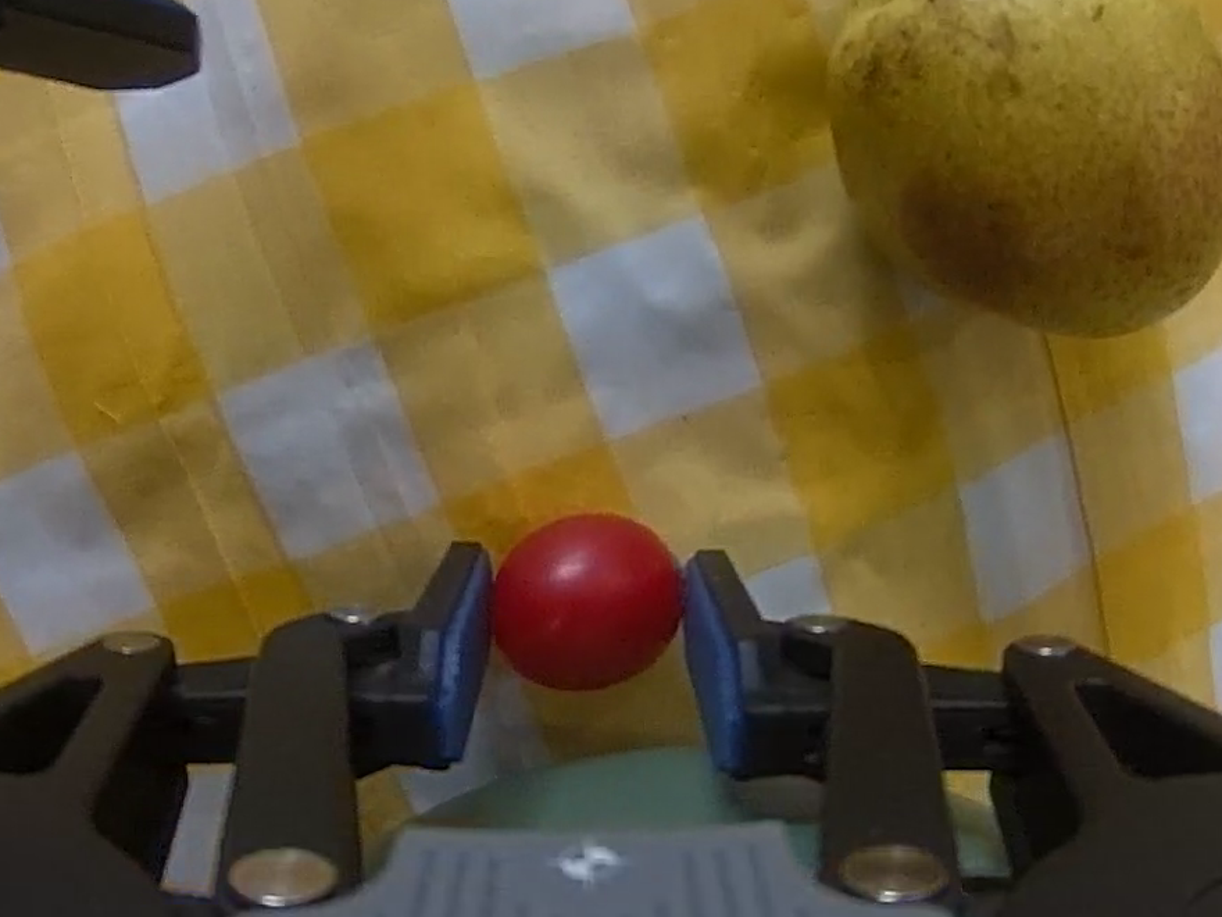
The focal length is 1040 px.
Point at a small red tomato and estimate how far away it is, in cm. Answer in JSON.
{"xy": [588, 599], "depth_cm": 13.7}
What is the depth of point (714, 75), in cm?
16.6
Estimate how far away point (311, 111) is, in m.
0.157
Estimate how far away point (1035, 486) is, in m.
0.184
